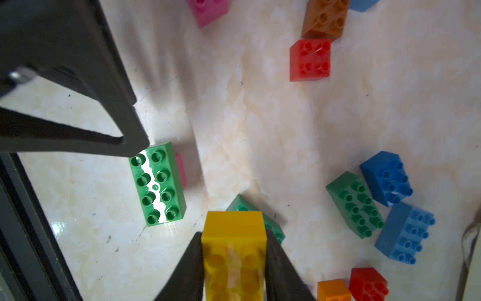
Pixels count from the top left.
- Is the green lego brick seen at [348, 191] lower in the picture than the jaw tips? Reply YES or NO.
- NO
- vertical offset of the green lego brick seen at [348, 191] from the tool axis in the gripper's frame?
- Down by 35 millimeters
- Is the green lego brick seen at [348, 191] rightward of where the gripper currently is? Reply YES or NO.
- YES
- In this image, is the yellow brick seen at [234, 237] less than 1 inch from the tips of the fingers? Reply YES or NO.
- YES
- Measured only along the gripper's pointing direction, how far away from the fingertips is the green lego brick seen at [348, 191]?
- About 83 millimeters
